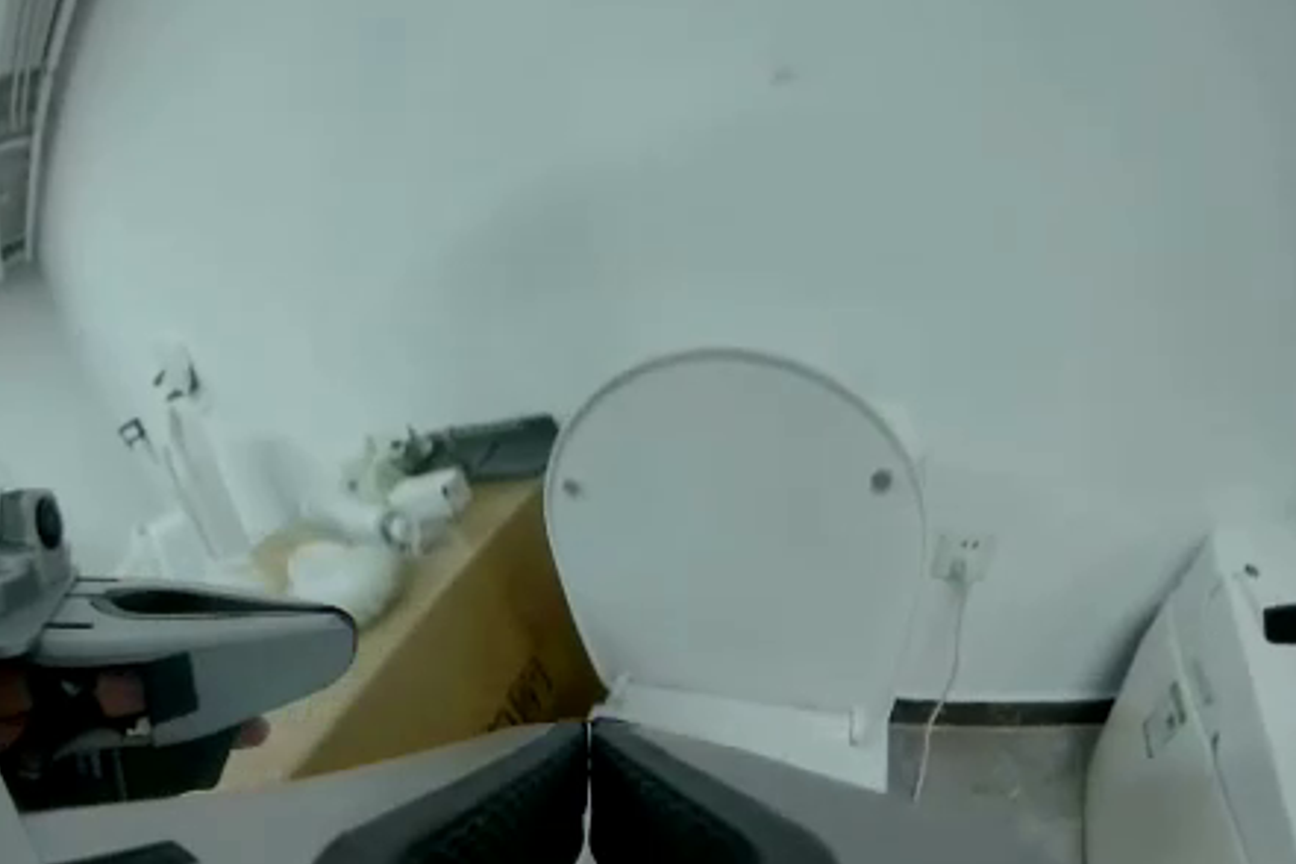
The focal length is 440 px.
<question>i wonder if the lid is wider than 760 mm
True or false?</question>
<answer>False</answer>
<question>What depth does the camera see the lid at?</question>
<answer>394 mm</answer>
